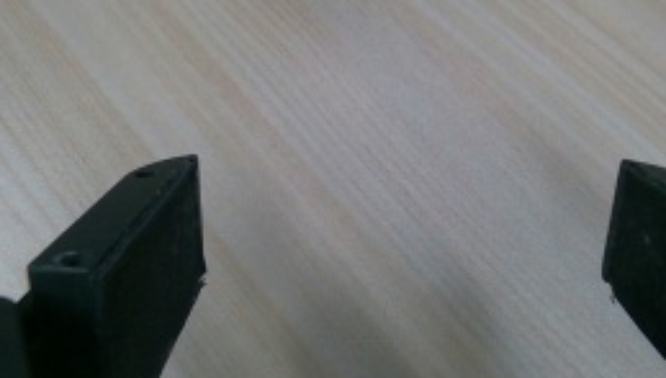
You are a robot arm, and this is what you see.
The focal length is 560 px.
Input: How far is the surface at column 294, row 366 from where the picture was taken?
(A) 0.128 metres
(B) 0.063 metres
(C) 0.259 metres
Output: (A)
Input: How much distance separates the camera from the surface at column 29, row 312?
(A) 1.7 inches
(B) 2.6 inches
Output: (B)
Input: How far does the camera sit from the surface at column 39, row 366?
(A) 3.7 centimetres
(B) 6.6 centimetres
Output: (B)
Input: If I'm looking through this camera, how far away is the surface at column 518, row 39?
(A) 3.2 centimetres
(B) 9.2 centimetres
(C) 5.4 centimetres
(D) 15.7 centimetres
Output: (D)
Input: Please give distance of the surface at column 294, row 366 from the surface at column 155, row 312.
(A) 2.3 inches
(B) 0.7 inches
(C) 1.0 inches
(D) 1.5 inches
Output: (A)
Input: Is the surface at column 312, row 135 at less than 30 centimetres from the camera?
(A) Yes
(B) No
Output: (A)
